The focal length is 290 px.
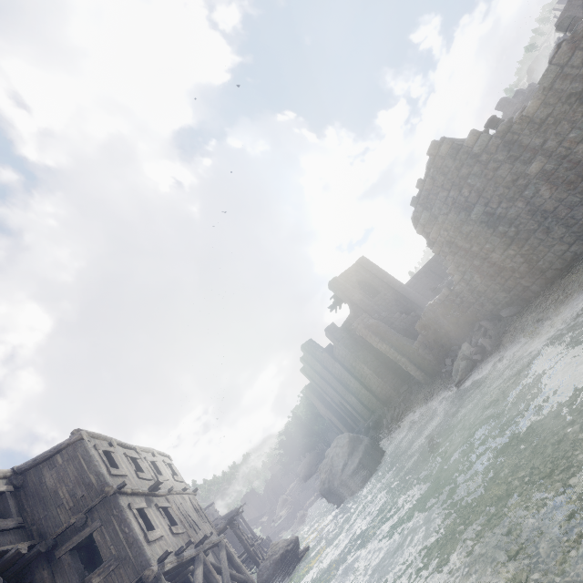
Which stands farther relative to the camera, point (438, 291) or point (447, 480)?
point (438, 291)

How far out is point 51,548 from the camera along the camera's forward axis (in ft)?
29.7

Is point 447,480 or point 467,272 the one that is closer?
point 447,480

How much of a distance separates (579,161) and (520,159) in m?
1.67

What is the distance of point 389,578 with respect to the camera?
8227 mm

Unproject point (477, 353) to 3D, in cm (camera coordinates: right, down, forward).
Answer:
(943, 316, 1476)

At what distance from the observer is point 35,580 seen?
28.3ft

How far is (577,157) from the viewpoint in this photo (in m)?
9.70

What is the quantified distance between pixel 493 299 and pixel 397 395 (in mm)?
14766

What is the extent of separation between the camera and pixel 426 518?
9.09 meters

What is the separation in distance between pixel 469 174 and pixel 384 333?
13.9m

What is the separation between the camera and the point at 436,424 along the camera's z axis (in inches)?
605

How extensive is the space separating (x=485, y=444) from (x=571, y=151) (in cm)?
1011

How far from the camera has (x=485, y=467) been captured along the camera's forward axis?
8.30 metres

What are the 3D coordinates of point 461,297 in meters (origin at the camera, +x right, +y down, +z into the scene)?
(9.35, 0.33, 16.05)

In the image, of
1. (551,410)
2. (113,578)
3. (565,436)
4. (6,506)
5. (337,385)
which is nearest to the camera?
(565,436)

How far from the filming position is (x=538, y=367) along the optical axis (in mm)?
9469

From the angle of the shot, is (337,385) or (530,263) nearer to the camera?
(530,263)

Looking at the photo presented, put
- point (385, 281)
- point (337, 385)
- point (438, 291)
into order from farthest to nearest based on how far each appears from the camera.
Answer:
point (337, 385) → point (385, 281) → point (438, 291)

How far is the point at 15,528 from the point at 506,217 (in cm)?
2070

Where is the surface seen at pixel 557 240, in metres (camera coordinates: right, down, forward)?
(10.41, -1.98, 11.39)

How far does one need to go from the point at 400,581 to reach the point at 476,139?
14.8 metres

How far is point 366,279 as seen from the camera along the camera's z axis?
33969mm
